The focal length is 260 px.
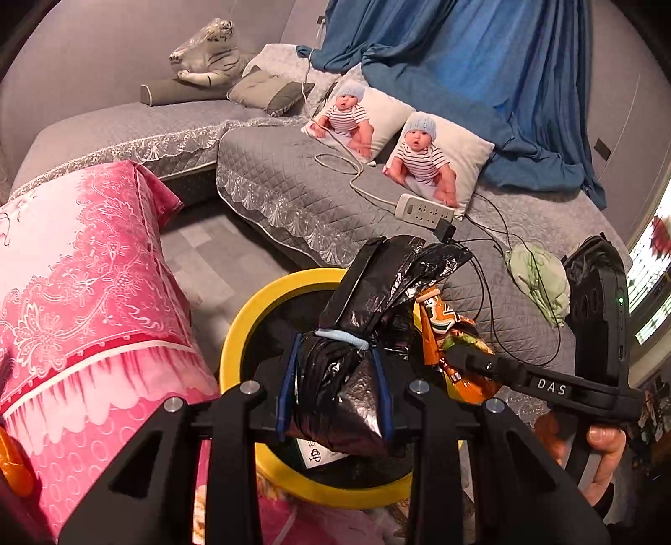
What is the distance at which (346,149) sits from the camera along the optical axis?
101.8 cm

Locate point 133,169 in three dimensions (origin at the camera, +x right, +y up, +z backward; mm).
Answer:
(-381, 193, -343)

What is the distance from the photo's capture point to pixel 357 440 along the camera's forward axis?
0.240ft

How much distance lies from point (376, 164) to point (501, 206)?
0.604 metres

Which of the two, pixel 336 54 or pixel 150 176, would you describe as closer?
pixel 150 176

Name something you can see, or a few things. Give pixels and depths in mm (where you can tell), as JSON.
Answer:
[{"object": "pink patterned cover", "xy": [84, 293]}, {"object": "grey quilted sofa", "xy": [302, 184], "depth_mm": 750}, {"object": "power strip", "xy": [424, 209], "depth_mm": 705}, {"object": "yellow-rimmed trash bin", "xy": [238, 330], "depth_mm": 225}, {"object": "crumpled black plastic bag", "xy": [358, 331], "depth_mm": 104}, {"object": "orange packet", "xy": [441, 333], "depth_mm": 191}]

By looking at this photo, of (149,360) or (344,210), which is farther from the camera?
(344,210)

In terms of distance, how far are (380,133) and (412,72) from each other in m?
0.517

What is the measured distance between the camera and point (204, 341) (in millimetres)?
720

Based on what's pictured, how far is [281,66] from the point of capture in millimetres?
1257

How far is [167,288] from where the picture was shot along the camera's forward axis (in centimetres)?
25.7

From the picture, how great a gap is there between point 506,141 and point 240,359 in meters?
1.275

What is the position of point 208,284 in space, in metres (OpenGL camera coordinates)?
(-0.475, -0.045, -0.876)

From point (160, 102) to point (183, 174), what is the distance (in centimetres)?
74.6

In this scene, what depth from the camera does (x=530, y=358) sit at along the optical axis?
0.556 metres

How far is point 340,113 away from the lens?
1007mm

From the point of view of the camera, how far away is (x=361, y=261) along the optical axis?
123 millimetres

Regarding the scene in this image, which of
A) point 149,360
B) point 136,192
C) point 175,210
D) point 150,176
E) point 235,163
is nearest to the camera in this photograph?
point 149,360
